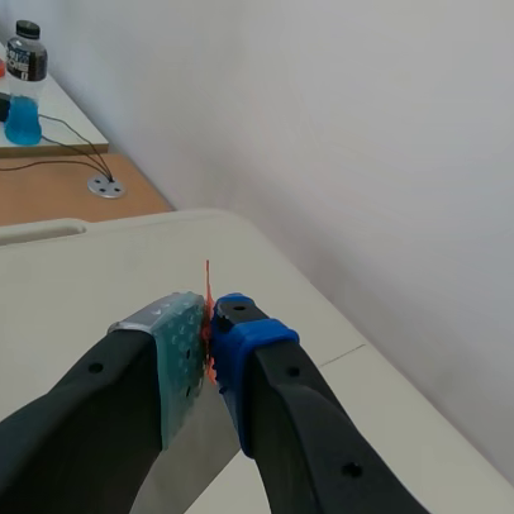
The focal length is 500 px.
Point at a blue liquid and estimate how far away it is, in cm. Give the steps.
Location: (23, 129)
Edge pixels: (22, 96), (22, 144)
Size in the image = 144 - 96 = 48 px
Physical size ≈ 9.0 cm
Depth = focal length * physical size / size in the image = 500 * 9.0 / 48 = 93.8 cm
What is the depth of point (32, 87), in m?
0.929
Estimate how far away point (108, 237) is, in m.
0.542
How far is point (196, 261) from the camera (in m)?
0.569
